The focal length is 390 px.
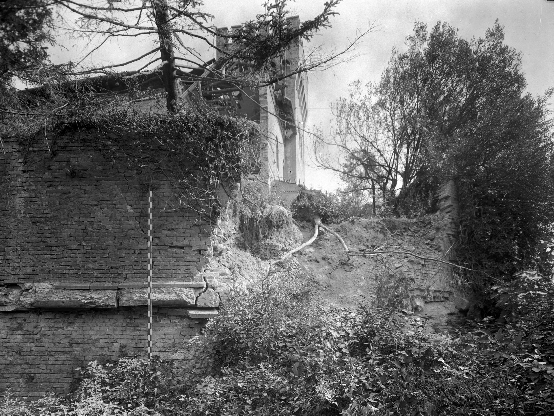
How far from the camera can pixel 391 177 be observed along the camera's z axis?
41.9 feet

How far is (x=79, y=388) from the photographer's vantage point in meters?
5.79

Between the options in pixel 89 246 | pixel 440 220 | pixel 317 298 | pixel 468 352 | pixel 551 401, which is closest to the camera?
pixel 551 401

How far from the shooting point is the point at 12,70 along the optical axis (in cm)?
609

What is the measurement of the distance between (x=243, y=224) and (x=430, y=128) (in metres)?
7.24

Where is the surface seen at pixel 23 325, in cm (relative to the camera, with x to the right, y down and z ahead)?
(-416, 193, 640)

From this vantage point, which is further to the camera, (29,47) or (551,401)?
(29,47)

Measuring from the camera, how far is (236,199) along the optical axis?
7.42 m

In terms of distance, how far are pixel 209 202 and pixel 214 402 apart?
3240 mm

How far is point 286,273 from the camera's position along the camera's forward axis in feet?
25.3

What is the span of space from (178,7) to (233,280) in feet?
16.7

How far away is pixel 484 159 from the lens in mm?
9957

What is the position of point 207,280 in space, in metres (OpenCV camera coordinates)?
(-1.17, 1.21, 6.53)

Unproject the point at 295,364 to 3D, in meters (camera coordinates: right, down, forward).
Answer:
(0.24, 2.03, 5.08)

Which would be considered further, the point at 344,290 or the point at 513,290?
the point at 344,290

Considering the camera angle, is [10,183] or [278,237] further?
[278,237]

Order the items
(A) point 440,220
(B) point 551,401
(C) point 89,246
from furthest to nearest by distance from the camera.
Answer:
(A) point 440,220 > (C) point 89,246 > (B) point 551,401

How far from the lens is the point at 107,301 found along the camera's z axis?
6.25 meters

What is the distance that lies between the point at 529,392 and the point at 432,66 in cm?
1011

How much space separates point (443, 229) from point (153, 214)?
7069 mm

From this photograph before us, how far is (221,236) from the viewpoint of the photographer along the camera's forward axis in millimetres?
7013

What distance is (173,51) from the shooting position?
7.72 metres

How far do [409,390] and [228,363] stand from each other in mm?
2563
